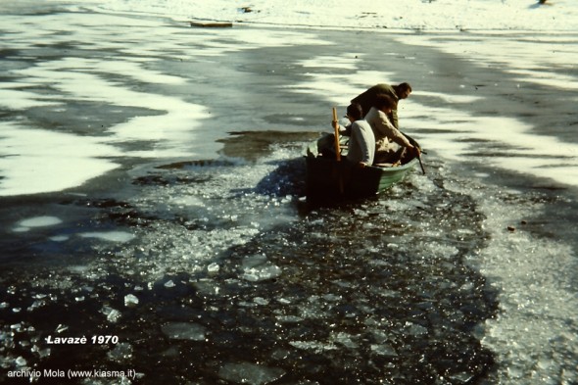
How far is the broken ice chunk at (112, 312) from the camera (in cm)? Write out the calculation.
Endpoints: (102, 307), (117, 319)
Physical size: about 17.4 cm
Apparent size = sqrt((117 - 102)^2 + (319 - 307)^2) = 19 px
Focal length: about 800 px
Depth = focal length * physical size / apparent size = 800 * 17.4 / 19 = 732.6 cm
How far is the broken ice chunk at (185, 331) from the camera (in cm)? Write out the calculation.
Endpoints: (161, 329), (205, 333)
Physical size: about 37.6 cm
Apparent size = sqrt((205 - 161)^2 + (333 - 329)^2) = 44 px
Depth = focal length * physical size / apparent size = 800 * 37.6 / 44 = 683.6 cm
